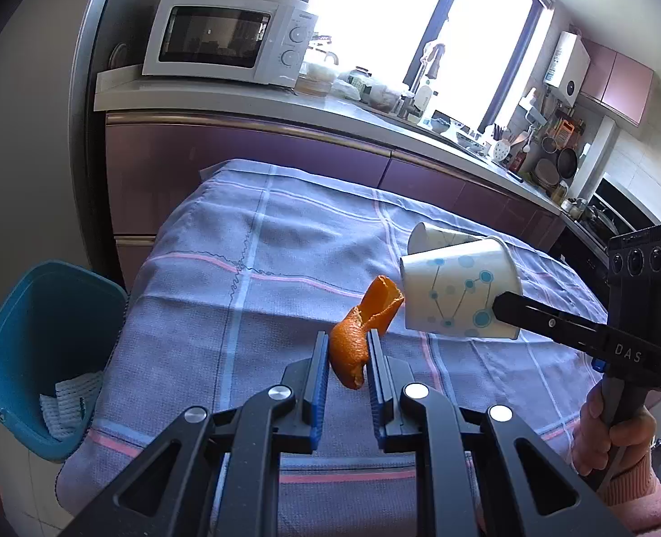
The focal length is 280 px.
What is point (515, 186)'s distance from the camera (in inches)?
37.51

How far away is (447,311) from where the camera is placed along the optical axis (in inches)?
6.39

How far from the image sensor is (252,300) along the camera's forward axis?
0.207 meters

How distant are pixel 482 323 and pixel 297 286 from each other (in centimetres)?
15.0

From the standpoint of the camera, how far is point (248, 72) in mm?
577

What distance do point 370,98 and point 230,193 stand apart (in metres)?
1.022

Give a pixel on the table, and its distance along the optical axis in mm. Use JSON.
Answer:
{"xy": [253, 265], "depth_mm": 243}

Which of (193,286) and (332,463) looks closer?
(332,463)

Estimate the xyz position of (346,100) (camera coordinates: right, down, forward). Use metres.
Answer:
(0.054, -0.661, 0.960)

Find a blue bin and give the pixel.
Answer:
(40, 351)

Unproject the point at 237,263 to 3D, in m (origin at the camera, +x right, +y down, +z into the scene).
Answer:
(-0.081, -0.005, 0.235)

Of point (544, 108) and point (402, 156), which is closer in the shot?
point (402, 156)

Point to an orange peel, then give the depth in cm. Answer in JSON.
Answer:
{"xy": [359, 333], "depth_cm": 12.1}

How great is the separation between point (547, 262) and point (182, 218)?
735mm

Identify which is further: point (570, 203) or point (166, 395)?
point (570, 203)

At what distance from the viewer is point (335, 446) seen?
0.482 ft

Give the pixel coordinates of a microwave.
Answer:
[228,37]

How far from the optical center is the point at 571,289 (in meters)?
0.485

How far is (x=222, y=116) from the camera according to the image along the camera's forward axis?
48.9 cm

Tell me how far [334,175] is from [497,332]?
60.1 cm

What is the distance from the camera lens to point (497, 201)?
0.978 metres
